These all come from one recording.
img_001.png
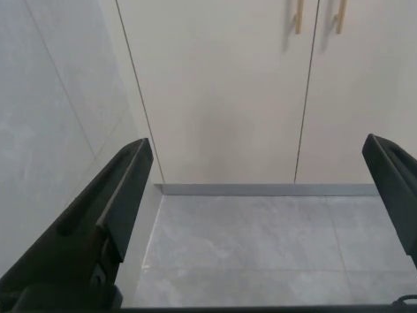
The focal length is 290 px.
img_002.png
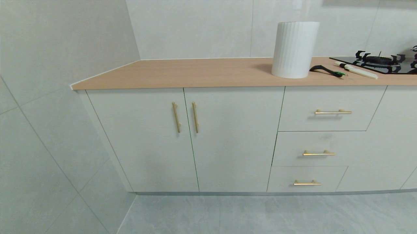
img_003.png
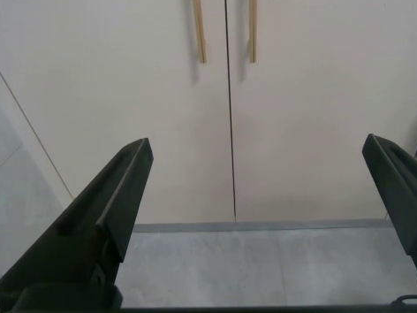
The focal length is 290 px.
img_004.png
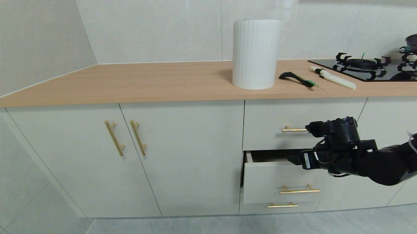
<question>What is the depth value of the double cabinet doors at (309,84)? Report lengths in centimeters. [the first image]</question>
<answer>64.2 cm</answer>
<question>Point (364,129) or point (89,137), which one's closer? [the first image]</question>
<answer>point (89,137)</answer>
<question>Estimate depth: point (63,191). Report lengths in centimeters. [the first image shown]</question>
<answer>49.5 cm</answer>
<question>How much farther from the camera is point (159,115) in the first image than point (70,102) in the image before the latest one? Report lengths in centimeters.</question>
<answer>18.4 cm</answer>
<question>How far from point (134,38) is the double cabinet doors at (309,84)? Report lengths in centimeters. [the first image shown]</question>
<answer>39.2 cm</answer>
